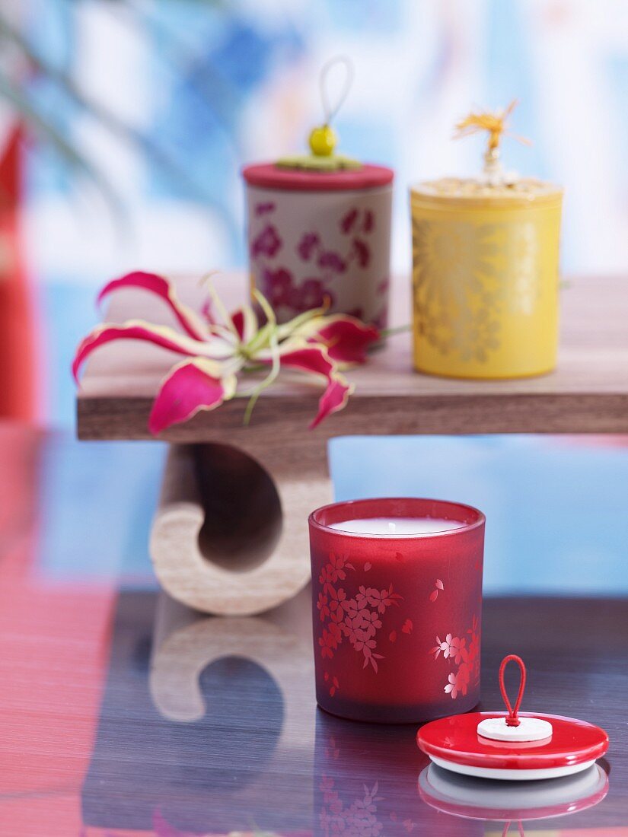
### In the real world, how wide is the yellow candle holder at [486, 272]? No need to be exact. Reply in plain English.
To fit around the yellow candle holder at [486, 272], the fingers should spread 7 cm.

### Which object is physically larger, the gloriosa lily flower at [233, 351] or the red lid with yellow bead at [317, 178]? Reply in plain English.
Comparing the red lid with yellow bead at [317, 178] and the gloriosa lily flower at [233, 351], the one that measures more along its longest axis is the gloriosa lily flower.

### Longest side of the red lid at [511, 754] — how long? No need to be exact. Reply in plain English.
The longest visible dimension of the red lid at [511, 754] is 7 cm.

### The red cord loop at [521, 687] length? No need to be exact. Reply in plain English.
The actual length of the red cord loop at [521, 687] is close to 3 cm.

### To pick up the red glass candle holder at [396, 609], how wide is it across? No need to be exact. Reply in plain English.
The red glass candle holder at [396, 609] has a width of 7 cm.

### What's the red cord loop at [521, 687]'s width? No need to be exact. Reply in plain English.
Width-wise, the red cord loop at [521, 687] comes in at 1 cm.

